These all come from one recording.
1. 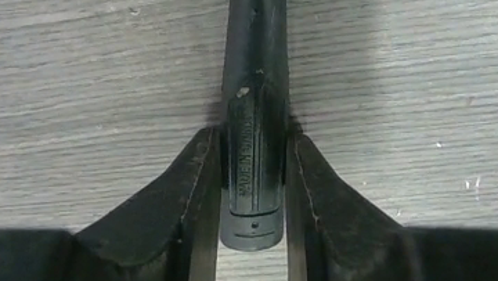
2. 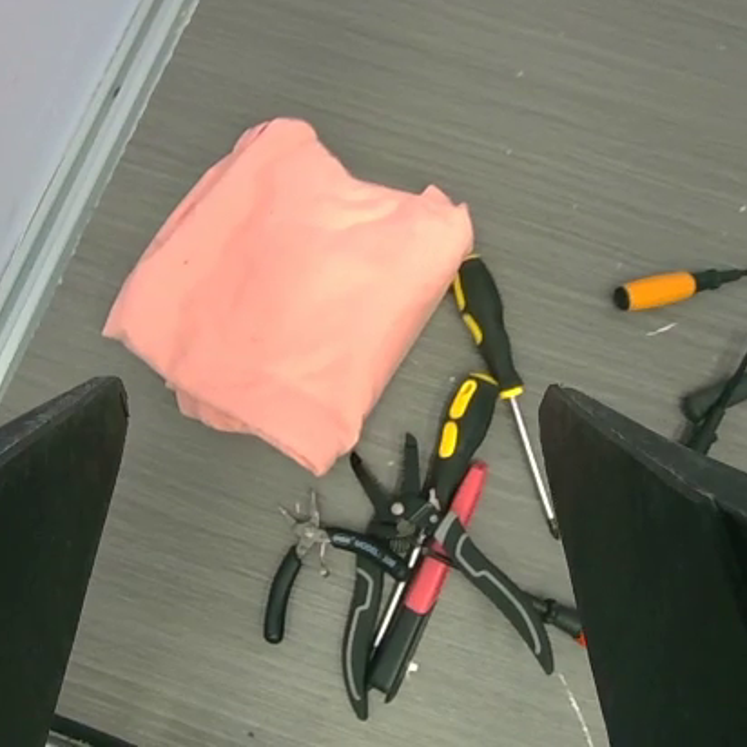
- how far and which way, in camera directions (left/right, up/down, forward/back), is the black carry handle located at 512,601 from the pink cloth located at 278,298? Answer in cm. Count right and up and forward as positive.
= [14.3, -18.0, -6.5]
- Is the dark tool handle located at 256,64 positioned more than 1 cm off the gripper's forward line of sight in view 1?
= Yes
